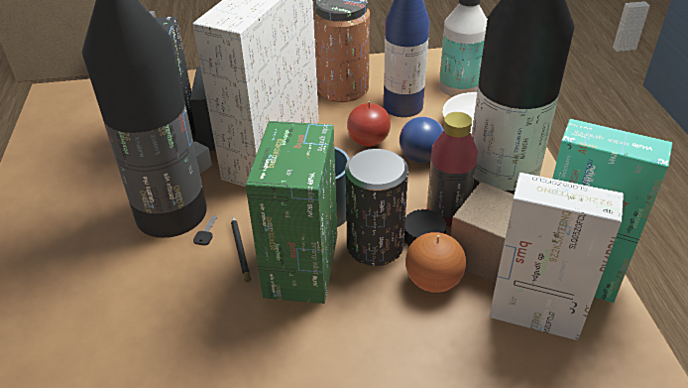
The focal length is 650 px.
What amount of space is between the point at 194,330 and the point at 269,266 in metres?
0.10

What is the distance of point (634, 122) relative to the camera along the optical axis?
94.26 inches

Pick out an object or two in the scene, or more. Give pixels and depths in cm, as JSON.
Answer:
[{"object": "cap", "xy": [422, 224], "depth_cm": 76.0}, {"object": "ball", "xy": [419, 138], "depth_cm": 83.4}, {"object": "jar", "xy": [342, 45], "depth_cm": 91.7}, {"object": "box", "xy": [554, 254], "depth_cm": 59.7}]

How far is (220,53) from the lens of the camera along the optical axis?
718mm

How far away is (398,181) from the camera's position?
664 mm

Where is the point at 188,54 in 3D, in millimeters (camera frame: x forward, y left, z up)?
(2828, 674, 607)

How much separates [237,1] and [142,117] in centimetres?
18.4

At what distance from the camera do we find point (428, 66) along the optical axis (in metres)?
1.06

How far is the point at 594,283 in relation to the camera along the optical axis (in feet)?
1.98

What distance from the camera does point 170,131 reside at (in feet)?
2.27

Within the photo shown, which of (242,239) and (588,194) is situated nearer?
(588,194)

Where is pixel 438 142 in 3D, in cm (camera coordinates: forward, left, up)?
(73.0, -10.6, 5.8)

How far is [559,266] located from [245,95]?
0.38 metres

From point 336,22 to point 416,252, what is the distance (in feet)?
1.24

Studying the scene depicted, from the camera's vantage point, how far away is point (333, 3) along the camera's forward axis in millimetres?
908

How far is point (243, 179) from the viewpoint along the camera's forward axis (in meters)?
0.84
